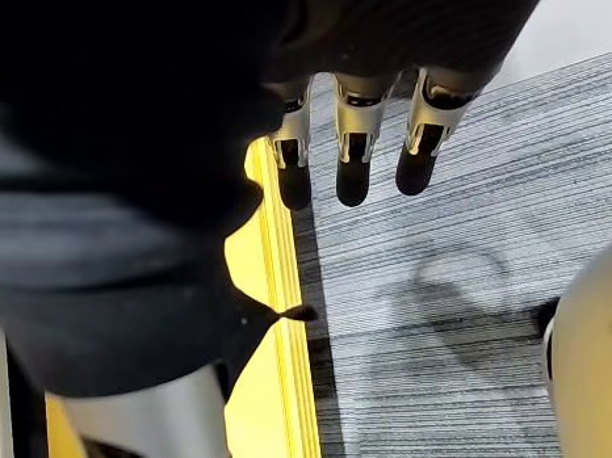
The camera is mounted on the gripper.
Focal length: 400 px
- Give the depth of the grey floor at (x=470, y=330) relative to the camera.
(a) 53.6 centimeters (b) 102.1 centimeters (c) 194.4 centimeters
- (a) 53.6 centimeters
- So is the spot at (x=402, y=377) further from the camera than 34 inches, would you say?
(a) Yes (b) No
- (b) No
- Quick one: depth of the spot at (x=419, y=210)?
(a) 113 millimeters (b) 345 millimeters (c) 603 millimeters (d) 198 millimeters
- (c) 603 millimeters
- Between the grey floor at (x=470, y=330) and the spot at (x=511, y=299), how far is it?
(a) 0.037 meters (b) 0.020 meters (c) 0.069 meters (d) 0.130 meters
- (c) 0.069 meters
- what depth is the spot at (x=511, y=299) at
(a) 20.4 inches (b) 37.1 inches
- (a) 20.4 inches
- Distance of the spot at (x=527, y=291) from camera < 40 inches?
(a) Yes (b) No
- (a) Yes
